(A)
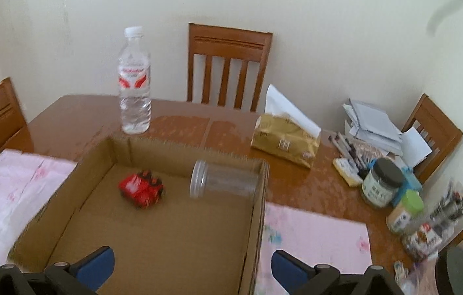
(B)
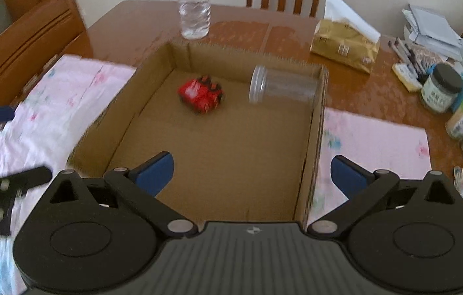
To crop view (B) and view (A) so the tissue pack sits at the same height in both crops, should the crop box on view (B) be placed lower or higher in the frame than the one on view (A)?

higher

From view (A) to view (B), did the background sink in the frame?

no

